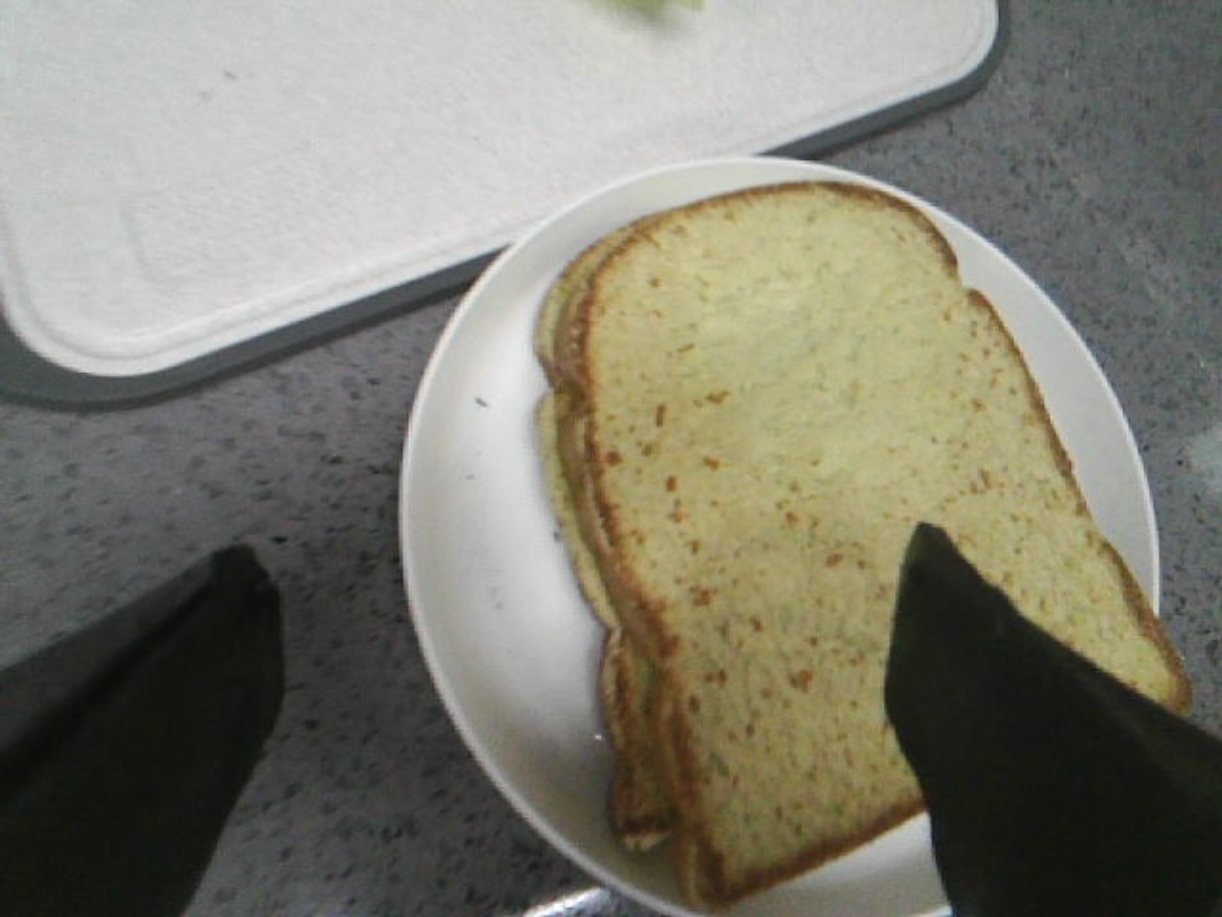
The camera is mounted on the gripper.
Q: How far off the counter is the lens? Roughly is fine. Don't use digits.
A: twenty-two centimetres
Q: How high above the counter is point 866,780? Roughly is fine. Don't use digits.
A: four centimetres
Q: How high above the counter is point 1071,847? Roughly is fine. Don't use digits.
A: fourteen centimetres
